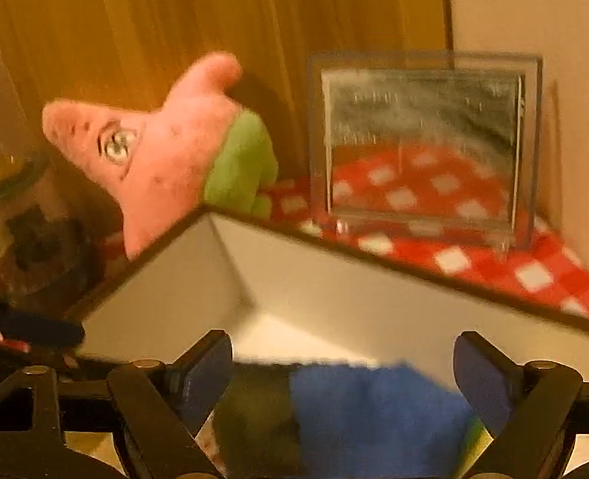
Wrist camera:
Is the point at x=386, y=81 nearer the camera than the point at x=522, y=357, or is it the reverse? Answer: The point at x=522, y=357
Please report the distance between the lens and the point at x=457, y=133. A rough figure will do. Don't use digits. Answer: Forty-one centimetres
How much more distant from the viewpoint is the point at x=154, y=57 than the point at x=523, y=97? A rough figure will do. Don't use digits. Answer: Twelve centimetres
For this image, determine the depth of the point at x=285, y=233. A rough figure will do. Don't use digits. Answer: Thirty-five centimetres
